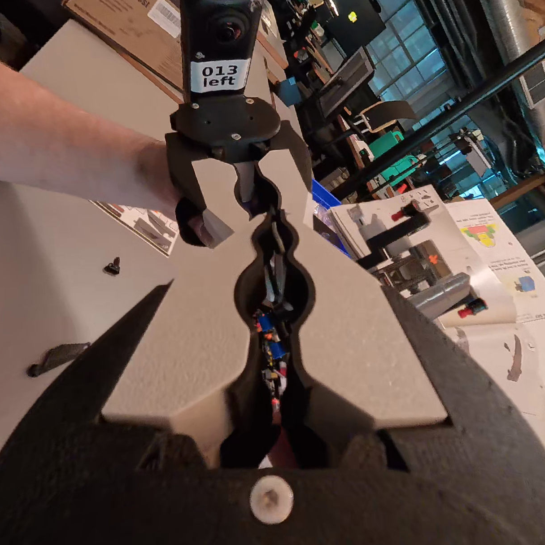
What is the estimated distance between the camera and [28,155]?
12.32 inches

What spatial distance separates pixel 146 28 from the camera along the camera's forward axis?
2.050 feet

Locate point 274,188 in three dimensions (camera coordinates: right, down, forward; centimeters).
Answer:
(0.2, -5.3, 21.9)

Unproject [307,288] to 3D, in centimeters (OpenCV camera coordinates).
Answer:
(0.9, 0.4, 9.8)

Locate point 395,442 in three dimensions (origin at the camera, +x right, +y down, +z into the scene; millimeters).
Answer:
(21, 28, 62)

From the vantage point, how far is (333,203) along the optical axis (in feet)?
3.025

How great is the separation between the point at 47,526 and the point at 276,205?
190mm

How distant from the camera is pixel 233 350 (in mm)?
77

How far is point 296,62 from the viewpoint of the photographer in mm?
4065

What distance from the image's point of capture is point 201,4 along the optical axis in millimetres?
181

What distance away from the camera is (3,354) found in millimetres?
299

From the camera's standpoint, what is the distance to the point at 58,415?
66 mm

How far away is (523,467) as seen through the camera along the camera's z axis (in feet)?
0.193
